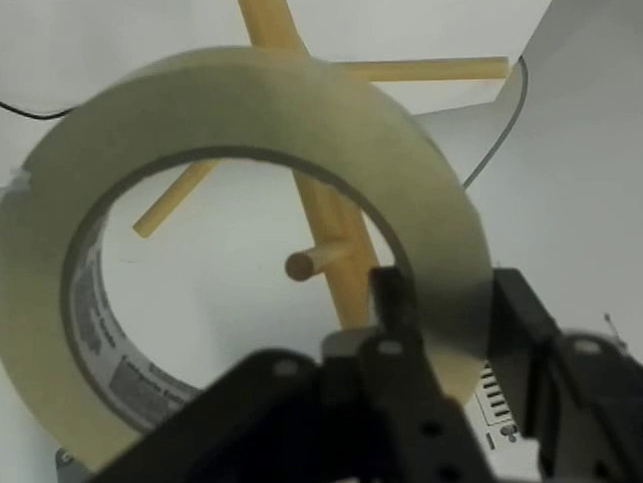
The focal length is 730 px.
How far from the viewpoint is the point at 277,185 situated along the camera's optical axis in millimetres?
804

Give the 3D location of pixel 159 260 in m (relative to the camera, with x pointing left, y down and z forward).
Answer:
(0.167, 0.020, 0.748)

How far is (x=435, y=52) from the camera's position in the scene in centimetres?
73.8

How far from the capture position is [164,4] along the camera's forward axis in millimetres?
570

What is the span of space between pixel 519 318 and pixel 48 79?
0.556 m

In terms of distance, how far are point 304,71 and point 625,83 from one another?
3.079 feet

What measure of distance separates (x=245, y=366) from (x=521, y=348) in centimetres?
5.5

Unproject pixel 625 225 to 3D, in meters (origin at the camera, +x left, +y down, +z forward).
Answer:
(-0.358, -0.020, 0.871)

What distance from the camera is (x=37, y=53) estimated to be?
22.68 inches

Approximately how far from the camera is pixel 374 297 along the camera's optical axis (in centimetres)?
15.7

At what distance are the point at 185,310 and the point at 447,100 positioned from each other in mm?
372

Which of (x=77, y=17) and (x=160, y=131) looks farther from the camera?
(x=77, y=17)

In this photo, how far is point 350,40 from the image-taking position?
2.225 feet

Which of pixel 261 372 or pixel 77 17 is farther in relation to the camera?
pixel 77 17

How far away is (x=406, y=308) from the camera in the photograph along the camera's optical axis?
0.145m

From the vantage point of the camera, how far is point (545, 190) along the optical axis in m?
0.878

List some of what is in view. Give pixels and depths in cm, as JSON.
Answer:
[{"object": "tape", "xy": [265, 96], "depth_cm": 14.2}]

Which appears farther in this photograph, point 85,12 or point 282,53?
point 85,12
